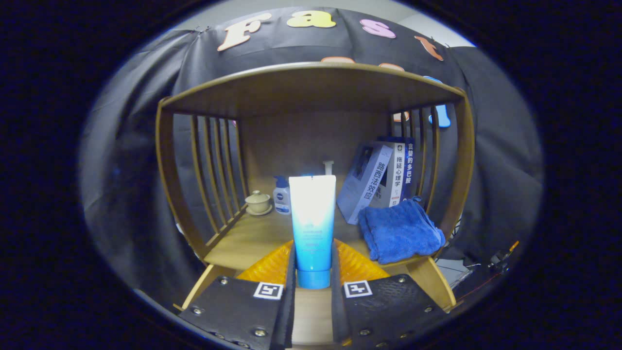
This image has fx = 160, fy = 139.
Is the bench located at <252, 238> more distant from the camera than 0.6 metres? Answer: no
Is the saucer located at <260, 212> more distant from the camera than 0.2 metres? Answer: yes
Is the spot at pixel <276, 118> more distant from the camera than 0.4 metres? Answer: yes
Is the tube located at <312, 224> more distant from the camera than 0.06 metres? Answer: yes
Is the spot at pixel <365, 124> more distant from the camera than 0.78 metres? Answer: no
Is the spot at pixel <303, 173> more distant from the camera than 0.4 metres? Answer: yes
